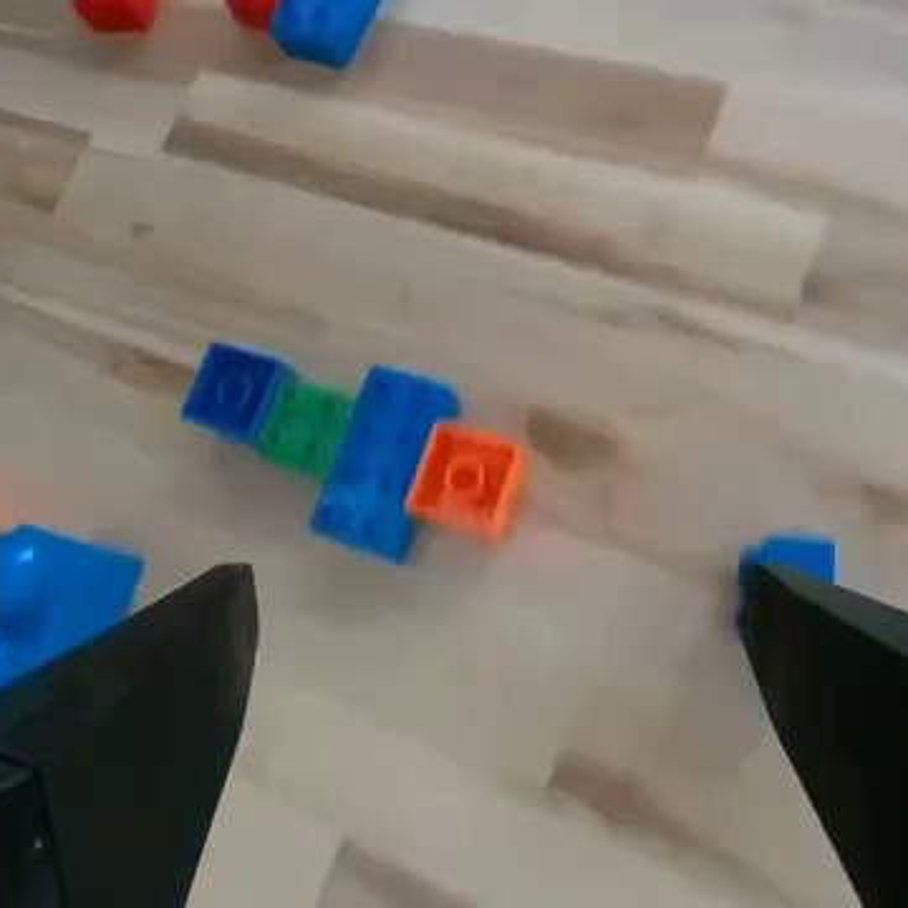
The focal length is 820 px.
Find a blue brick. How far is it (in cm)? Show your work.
Position in the image: (240, 379)
Endpoints: (220, 432), (253, 353)
Size in pixels = sqrt((253 - 220)**2 + (432 - 353)**2) = 86 px
Real size ~ 3.2 cm
Distance = focal length * real size / size in pixels = 820 * 3.2 / 86 = 30.5 cm
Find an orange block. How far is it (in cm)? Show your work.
Position in the image: (462, 495)
Endpoints: (421, 464), (519, 497)
Size in pixels = sqrt((519 - 421)**2 + (497 - 464)**2) = 103 px
Real size ~ 3.5 cm
Distance = focal length * real size / size in pixels = 820 * 3.5 / 103 = 27.9 cm
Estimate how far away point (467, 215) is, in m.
0.326
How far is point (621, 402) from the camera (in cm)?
29.4
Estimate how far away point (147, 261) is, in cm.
35.9
